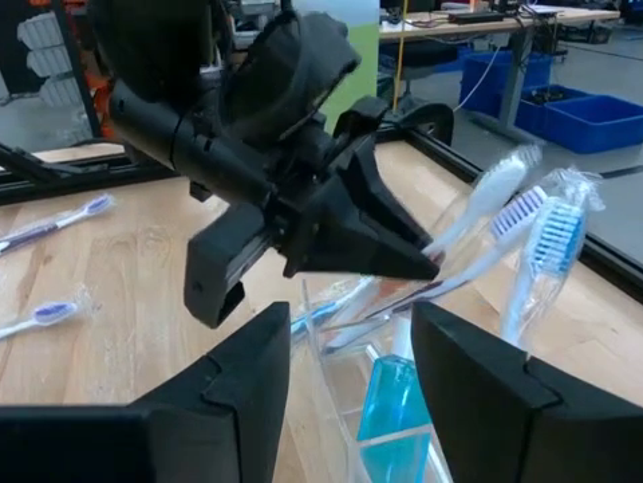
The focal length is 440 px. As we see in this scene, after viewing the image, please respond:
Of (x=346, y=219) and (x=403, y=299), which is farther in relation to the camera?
(x=403, y=299)

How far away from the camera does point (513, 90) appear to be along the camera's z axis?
2795mm

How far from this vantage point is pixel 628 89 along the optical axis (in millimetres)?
3674

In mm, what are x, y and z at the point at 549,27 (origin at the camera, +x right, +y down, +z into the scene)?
(1253, -1174, 2412)

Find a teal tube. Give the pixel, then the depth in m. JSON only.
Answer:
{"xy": [386, 397], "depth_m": 0.225}

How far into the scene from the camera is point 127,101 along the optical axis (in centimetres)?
23.4

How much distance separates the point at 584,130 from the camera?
2.591 meters

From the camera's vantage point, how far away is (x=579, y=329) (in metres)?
0.338

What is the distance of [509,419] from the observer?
6.4cm

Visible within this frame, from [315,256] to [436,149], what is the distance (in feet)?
1.446

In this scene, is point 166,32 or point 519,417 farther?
point 166,32

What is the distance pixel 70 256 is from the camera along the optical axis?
1.434ft

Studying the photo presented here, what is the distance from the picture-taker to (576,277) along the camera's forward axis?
0.390 meters

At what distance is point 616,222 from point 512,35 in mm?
1320

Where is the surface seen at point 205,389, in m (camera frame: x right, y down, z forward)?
(-0.017, 0.021, 0.062)

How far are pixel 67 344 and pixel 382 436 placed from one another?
261mm

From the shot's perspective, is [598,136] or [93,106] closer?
[93,106]

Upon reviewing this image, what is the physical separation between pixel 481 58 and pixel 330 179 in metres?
3.262
